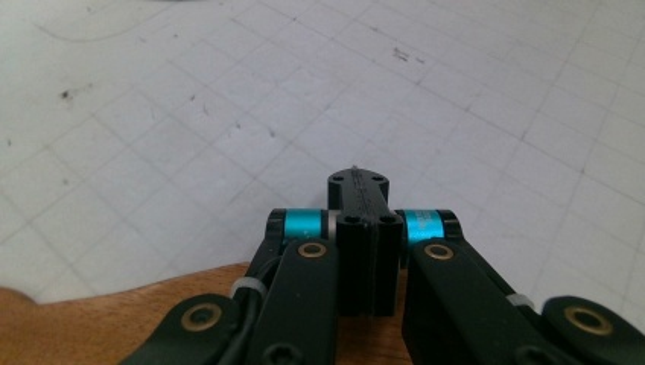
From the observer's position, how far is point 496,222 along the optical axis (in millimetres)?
113

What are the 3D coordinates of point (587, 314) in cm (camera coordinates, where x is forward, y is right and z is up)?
(5.4, 4.4, -2.2)

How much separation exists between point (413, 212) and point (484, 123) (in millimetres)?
75

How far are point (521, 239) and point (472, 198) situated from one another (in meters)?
0.02

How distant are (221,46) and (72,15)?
0.08 metres

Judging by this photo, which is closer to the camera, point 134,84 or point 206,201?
point 206,201

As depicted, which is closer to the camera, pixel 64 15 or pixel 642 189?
pixel 642 189

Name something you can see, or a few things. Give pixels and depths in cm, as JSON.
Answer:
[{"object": "wooden blade", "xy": [114, 320], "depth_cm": 8.9}]

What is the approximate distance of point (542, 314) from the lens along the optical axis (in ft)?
0.18

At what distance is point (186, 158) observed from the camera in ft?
0.40

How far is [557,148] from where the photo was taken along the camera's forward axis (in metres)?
0.13

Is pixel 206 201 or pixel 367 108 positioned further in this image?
pixel 367 108

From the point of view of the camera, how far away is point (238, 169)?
0.396 feet

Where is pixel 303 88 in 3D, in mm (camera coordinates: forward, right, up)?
(142, -8, 40)

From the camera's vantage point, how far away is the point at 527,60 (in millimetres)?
156

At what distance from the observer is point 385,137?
0.426ft

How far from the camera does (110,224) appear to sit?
108mm
